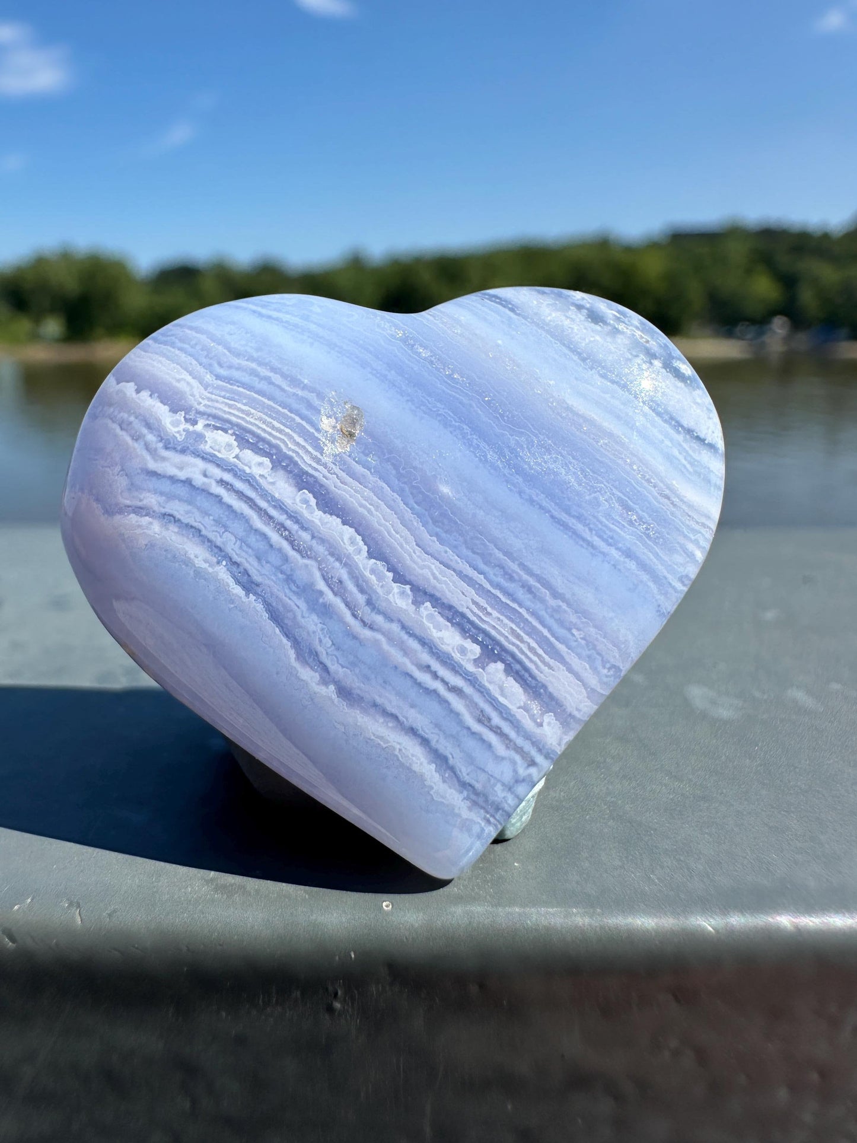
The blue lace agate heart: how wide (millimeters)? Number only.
60
